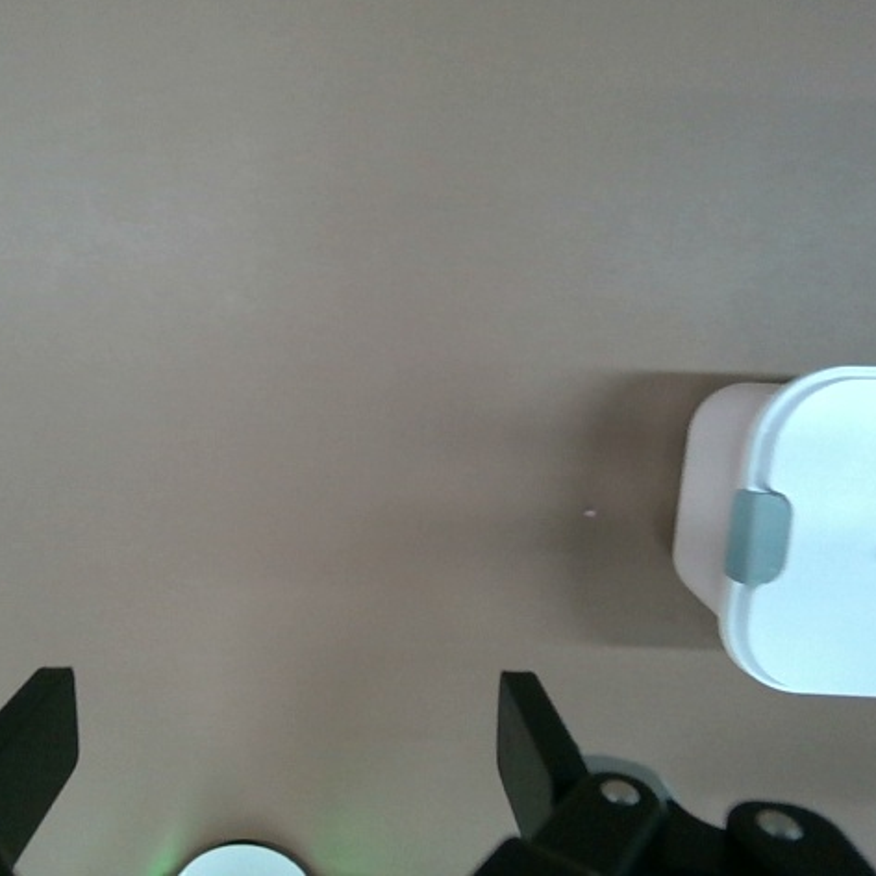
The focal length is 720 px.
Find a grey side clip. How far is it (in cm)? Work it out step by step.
Location: (758, 538)
Edges: (752, 586), (764, 491)
Apparent span = sqrt((764 - 752)**2 + (586 - 491)**2) = 96 px
Actual span ~ 6.7 cm
Depth = focal length * actual span / apparent span = 720 * 6.7 / 96 = 50.2 cm
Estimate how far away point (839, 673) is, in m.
0.509
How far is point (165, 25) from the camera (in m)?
0.573
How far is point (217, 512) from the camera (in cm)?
64.1
